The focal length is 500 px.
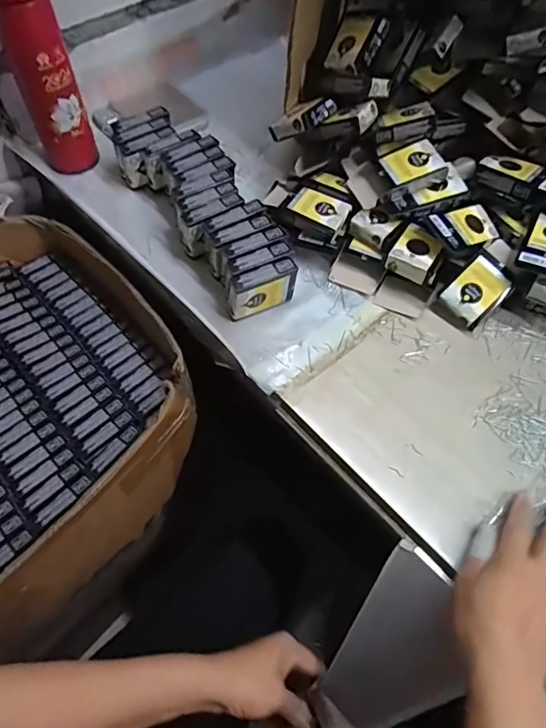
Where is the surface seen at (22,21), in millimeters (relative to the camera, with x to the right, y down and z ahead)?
(-256, -350, 512)

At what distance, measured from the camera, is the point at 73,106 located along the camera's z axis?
23.52 inches

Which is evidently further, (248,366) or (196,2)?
(196,2)

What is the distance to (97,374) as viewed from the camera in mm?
595

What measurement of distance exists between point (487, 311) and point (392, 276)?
109mm

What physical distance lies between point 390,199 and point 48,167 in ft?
1.440

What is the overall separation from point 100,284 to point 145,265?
0.109 meters

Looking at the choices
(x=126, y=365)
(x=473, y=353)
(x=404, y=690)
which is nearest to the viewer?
(x=404, y=690)

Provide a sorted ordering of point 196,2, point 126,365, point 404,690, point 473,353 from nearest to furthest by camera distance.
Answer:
point 404,690, point 473,353, point 126,365, point 196,2

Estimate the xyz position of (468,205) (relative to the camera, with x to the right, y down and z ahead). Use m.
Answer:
(0.225, -0.182, 0.579)

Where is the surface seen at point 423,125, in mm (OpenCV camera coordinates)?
(172, -273, 574)

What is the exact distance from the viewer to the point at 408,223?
0.574 meters

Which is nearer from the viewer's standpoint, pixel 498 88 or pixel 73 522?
pixel 73 522

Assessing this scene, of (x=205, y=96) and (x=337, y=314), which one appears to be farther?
(x=205, y=96)

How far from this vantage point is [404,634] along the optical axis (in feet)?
1.426

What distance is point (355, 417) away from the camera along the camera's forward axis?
0.490m

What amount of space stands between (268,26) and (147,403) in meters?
0.660

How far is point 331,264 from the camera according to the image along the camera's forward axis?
583 millimetres

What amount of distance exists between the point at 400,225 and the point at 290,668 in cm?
46.7

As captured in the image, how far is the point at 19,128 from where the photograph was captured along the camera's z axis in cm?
66.2

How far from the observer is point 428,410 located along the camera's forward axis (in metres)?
0.495

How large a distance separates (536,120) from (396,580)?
0.533m

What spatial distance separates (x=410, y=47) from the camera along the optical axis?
1.961ft
